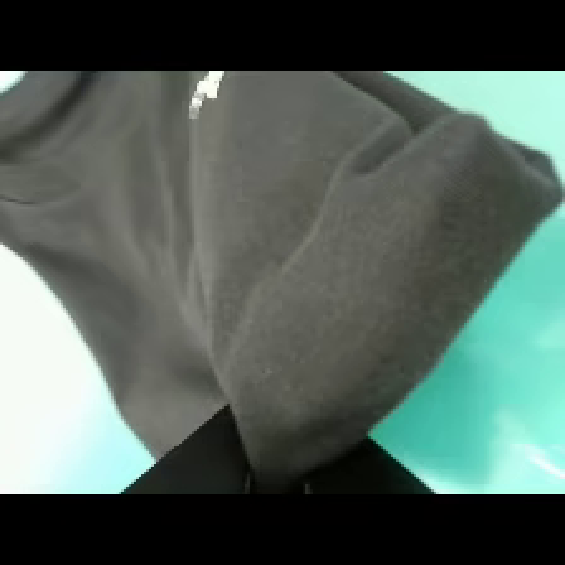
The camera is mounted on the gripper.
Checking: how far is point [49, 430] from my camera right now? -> Around 0.362 m
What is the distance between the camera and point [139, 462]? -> Around 0.330 m
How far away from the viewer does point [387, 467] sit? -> Around 0.109 m
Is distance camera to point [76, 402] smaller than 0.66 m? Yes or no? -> Yes
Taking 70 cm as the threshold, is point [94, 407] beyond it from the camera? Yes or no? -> No
